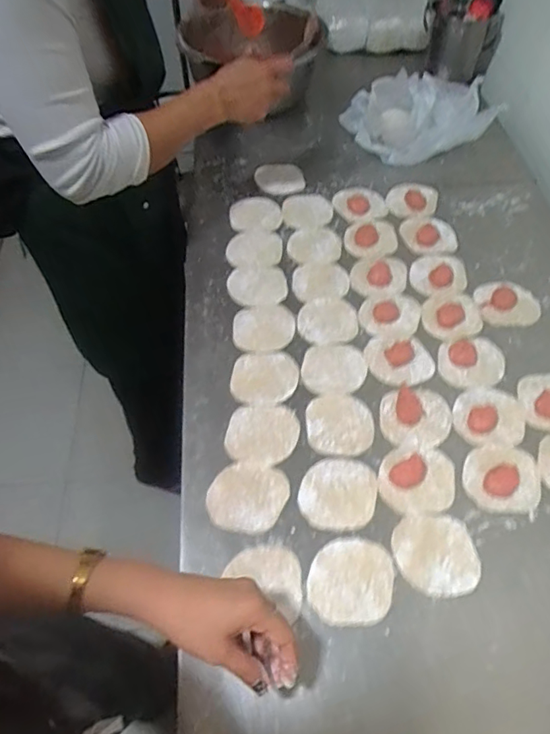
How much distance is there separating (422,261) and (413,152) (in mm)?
269

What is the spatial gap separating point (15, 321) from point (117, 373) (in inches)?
27.71

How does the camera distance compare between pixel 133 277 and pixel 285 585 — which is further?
pixel 133 277

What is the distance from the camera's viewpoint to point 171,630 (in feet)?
1.315

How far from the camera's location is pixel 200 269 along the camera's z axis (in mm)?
819

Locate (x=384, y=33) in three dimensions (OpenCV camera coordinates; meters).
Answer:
(0.242, -0.732, 1.139)

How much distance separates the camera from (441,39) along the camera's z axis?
1032mm

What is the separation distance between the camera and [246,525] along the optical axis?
56.4 cm

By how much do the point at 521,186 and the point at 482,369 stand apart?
1.329ft

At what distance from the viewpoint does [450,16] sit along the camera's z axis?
1009mm

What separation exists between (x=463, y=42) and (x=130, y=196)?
0.753 m

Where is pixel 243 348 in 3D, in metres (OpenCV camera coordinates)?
(-0.043, -0.025, 0.706)

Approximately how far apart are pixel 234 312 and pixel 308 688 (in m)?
0.473

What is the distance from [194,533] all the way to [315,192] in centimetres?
61.7

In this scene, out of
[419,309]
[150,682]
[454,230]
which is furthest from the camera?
[150,682]

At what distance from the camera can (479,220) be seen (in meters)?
0.862

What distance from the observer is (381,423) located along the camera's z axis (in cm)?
62.9

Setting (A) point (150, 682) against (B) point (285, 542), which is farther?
(A) point (150, 682)

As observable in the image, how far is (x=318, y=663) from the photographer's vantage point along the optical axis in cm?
48.5

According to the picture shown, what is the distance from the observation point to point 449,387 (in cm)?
66.7

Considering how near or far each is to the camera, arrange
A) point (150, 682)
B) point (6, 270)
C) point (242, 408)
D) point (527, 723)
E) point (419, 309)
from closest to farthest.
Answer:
point (527, 723)
point (242, 408)
point (419, 309)
point (150, 682)
point (6, 270)

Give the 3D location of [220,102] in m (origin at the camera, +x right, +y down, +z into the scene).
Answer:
(-0.078, -0.380, 0.745)

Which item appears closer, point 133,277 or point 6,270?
point 133,277
